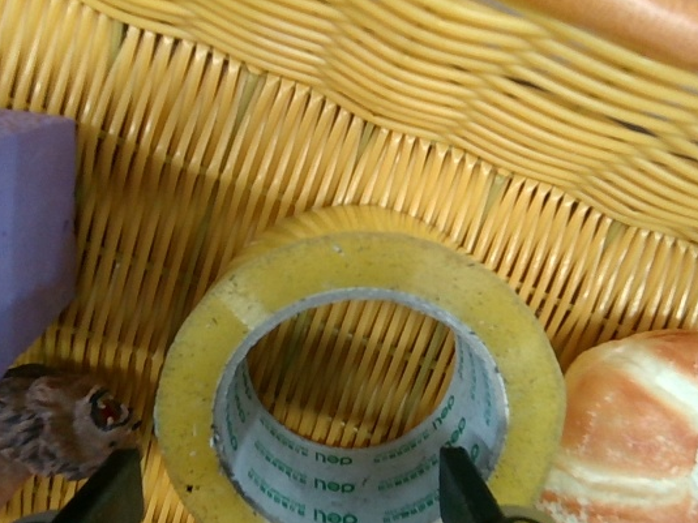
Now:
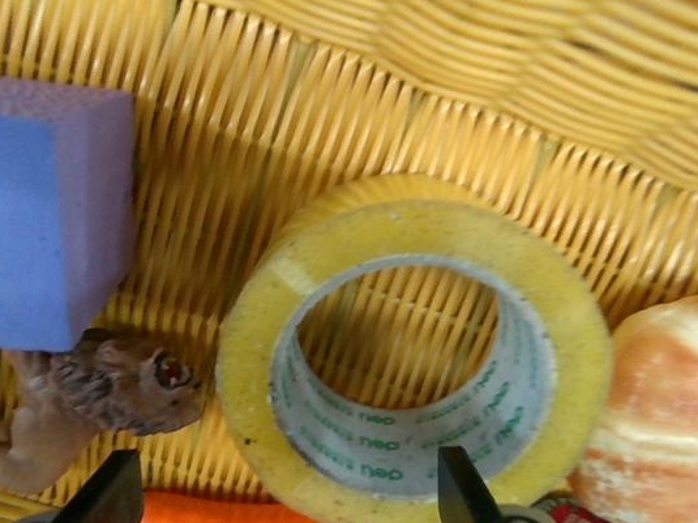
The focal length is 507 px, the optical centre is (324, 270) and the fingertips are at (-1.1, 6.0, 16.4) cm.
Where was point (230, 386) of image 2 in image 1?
[169, 429]
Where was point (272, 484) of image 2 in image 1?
out of view
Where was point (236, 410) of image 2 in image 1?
[177, 454]
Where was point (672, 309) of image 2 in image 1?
[623, 346]
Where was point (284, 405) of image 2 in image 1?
[229, 448]
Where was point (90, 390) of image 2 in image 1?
[19, 431]
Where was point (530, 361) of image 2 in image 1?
[485, 397]
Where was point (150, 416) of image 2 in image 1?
[84, 459]
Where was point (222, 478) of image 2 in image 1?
out of view
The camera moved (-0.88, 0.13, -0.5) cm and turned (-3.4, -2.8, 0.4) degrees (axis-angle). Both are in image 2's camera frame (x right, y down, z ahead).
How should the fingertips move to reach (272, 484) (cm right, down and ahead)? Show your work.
Match in image 1: out of view, so can't triangulate
Depth: about 16.1 cm
Right of the camera = (x - centre x) * depth / focal length = (272 - 324) * 16.1 / 507 = -1.7 cm
Down from the camera = (y - centre y) * depth / focal length = (484 - 270) * 16.1 / 507 = 6.8 cm
Offset = (right, down, depth) - fingertips = (-1.7, 6.8, 16.1) - (-1.1, 6.0, 16.4) = (-0.6, 0.8, -0.3) cm
Between the fingers? yes
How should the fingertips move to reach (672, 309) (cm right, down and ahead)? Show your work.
Match in image 1: (623, 346)
Lens distortion: small, but the point shifts too little to triangulate reliably
Depth: about 16.4 cm
Right of the camera = (x - centre x) * depth / focal length = (672 - 324) * 16.4 / 507 = 11.3 cm
Down from the camera = (y - centre y) * depth / focal length = (309 - 270) * 16.4 / 507 = 1.3 cm
Offset = (right, down, depth) - fingertips = (11.3, 1.3, 16.4) - (-1.1, 6.0, 16.4) = (12.4, -4.7, 0.0) cm
Between the fingers? no
